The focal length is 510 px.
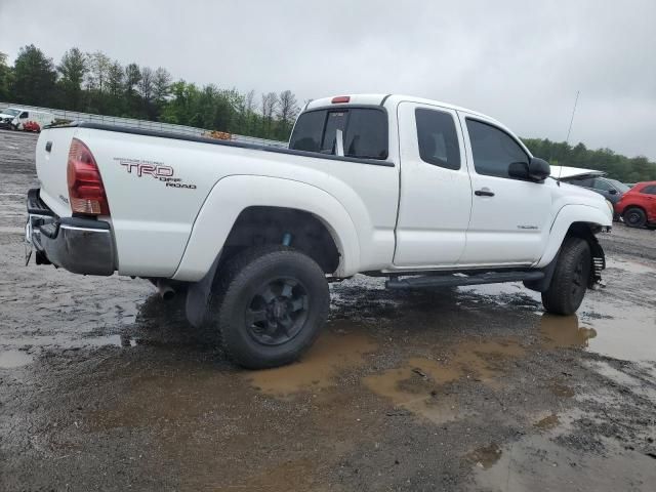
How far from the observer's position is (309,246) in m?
3.96

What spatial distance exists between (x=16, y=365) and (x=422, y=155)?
3309mm

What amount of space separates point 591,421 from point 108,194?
332 centimetres

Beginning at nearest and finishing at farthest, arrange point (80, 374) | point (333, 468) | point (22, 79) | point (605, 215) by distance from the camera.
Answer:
point (333, 468) < point (80, 374) < point (605, 215) < point (22, 79)

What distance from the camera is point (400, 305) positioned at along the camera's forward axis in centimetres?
558

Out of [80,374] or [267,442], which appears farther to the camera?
[80,374]

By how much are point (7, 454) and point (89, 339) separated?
58.0 inches

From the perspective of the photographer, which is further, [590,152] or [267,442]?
[590,152]

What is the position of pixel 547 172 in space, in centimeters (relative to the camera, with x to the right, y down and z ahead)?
(213, -71, 495)

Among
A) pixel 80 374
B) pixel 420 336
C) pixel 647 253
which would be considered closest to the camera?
pixel 80 374

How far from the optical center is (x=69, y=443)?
2.56 metres

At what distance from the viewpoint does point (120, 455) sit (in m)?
2.51

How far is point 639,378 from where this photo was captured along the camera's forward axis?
414cm

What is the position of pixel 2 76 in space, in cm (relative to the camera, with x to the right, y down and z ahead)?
(-4120, -2148, 6456)

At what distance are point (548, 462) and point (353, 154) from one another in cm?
276

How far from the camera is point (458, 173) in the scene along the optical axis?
442cm

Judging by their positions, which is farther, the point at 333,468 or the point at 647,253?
the point at 647,253

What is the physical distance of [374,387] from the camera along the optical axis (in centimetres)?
350

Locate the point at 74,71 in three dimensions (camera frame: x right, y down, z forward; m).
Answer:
(-34.79, -23.97, 69.94)

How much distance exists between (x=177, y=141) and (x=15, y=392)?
69.1 inches

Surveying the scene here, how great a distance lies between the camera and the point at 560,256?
18.4 ft

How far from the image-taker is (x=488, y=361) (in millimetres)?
4211

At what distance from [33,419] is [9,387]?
442 mm
